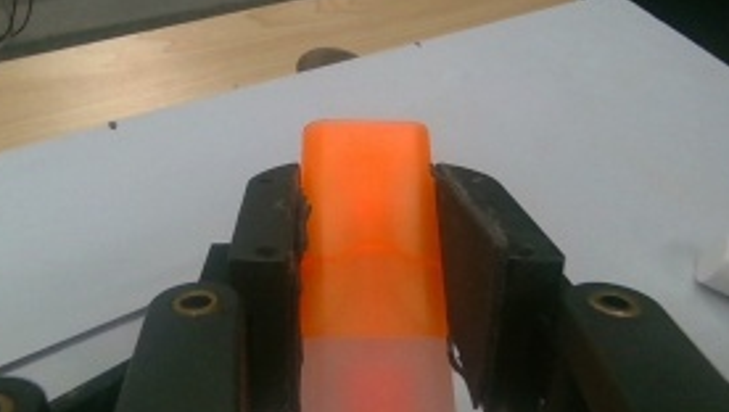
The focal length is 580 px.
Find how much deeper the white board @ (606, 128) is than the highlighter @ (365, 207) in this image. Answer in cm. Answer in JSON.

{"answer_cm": 27.2}

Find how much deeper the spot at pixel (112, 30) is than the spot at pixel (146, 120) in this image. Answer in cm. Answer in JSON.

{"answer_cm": 114.3}

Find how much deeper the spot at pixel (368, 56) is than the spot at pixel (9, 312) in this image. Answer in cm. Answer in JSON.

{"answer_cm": 15.0}

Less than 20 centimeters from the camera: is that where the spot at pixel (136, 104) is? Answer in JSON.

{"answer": false}

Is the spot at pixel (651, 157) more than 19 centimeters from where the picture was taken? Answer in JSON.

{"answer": true}

